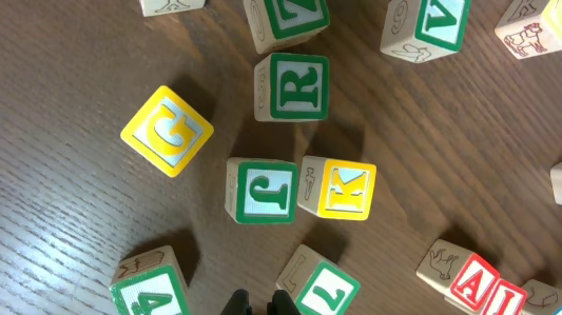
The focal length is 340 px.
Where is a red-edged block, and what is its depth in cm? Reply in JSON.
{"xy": [477, 279], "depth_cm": 20.8}
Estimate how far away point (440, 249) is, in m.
0.23
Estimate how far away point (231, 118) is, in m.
0.18
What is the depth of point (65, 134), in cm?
16.7
